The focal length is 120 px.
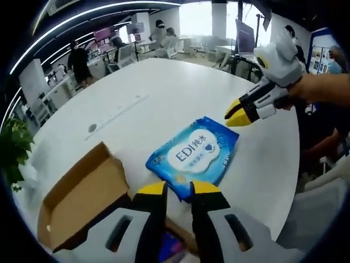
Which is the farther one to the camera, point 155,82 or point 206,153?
point 155,82

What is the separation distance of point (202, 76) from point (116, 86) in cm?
45.2

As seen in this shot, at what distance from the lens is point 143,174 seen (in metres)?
0.220

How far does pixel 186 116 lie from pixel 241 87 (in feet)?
1.089

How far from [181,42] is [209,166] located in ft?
16.075

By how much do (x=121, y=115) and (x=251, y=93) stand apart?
0.371m

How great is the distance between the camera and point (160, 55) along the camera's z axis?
2.341 meters

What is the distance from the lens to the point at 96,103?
429 millimetres

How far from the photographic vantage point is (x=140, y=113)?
1.143 feet

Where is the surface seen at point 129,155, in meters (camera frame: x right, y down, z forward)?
(-0.118, 0.059, 0.250)

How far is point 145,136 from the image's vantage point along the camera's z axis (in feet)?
0.945

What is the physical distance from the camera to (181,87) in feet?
1.475

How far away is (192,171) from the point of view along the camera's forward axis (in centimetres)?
18.3

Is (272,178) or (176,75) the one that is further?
(176,75)

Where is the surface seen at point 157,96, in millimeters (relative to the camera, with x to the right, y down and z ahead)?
(-80, -128, 411)

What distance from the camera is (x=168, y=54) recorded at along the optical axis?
2.299 m

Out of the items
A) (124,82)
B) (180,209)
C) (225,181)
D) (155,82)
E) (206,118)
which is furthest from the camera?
(124,82)
